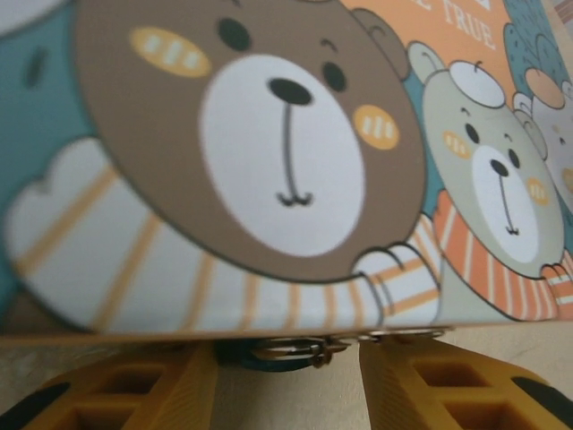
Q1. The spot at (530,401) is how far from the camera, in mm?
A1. 56mm

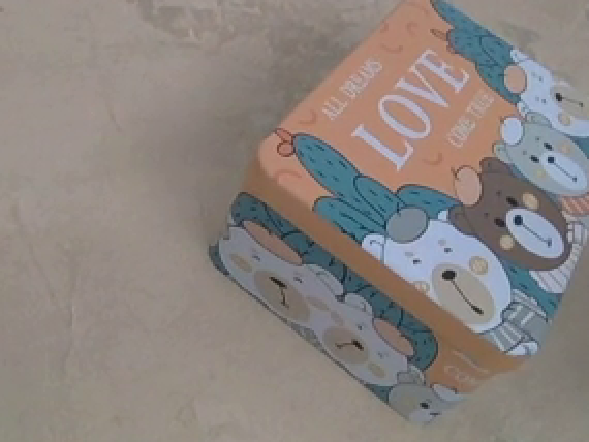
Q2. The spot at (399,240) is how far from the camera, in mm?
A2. 314mm

